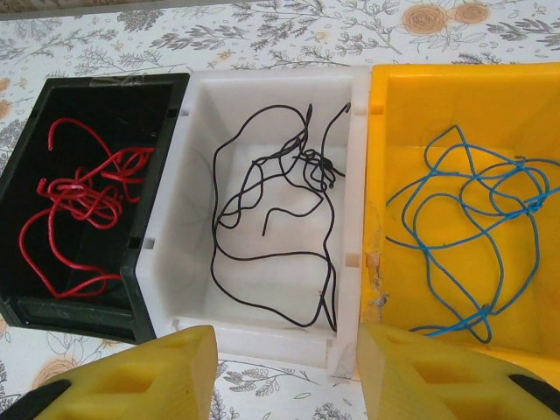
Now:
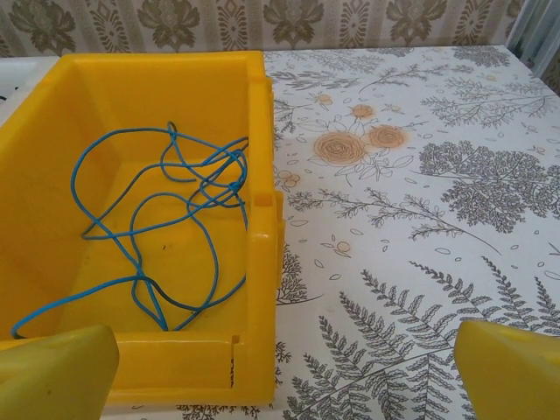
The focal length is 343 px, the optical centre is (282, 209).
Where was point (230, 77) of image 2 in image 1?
[546, 91]
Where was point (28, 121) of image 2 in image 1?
[384, 160]
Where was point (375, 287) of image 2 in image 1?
out of view
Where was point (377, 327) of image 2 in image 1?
out of view
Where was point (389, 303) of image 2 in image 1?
out of view
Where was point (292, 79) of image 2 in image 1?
[545, 31]
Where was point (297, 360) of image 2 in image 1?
out of view
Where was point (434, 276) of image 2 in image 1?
out of view
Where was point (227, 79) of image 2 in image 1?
[540, 92]
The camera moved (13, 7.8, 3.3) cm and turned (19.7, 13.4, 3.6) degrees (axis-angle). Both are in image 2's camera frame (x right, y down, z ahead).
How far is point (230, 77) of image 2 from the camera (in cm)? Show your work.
Match in image 1: (546, 91)
Lens distortion: small
With the camera's turn undone = (546, 91) rotated by (-19.7, -13.4, -3.6) degrees = (423, 209)
Parallax in x = 423 − 230 = 193 px
Pixels from centre = 423 − 282 = 141 px
Depth = (focal length × move right − pixels from centre × move ahead) / parallax = (343 × 13 − 141 × 3.3) / 193 = (4459 − 465.3) / 193 = 3993.7 / 193 = 20.7 cm
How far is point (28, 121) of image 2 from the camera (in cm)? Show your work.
Match in image 1: (384, 160)
Lens distortion: small
With the camera's turn undone = (384, 160) rotated by (-19.7, -13.4, -3.6) degrees = (301, 276)
Parallax in x = 301 − 28 = 273 px
Pixels from centre = 301 − 282 = 19 px
Depth = (focal length × move right − pixels from centre × move ahead) / parallax = (343 × 13 − 19 × 3.3) / 273 = (4459 − 62.7) / 273 = 4396.3 / 273 = 16.1 cm
